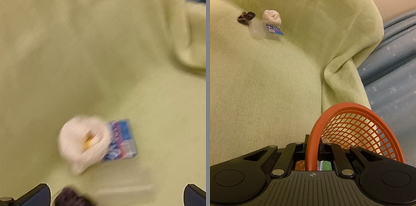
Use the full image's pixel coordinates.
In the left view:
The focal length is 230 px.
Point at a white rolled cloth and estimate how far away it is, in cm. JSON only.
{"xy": [82, 142], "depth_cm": 27.8}
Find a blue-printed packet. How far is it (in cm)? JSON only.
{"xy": [122, 141], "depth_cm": 32.1}
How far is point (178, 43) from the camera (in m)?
0.483
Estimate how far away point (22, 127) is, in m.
0.256
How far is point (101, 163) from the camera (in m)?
0.320
